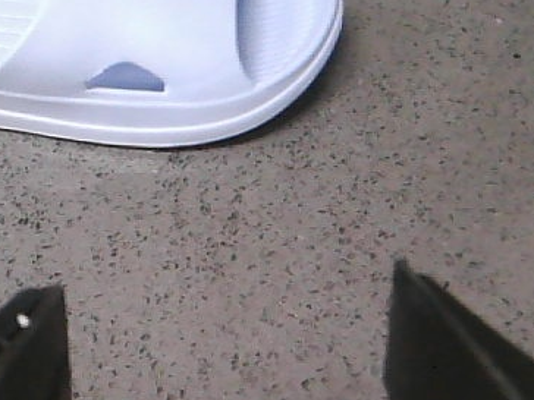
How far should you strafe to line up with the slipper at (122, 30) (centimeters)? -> 3.9 centimeters to the left
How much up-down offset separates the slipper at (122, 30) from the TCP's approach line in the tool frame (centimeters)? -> 1.2 centimeters up
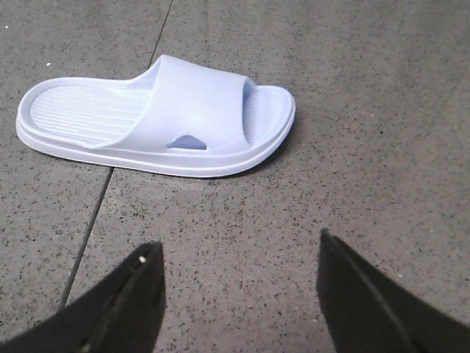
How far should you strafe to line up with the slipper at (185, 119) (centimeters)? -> 4.1 centimeters to the left
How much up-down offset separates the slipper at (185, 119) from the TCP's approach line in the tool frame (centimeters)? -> 0.7 centimeters up
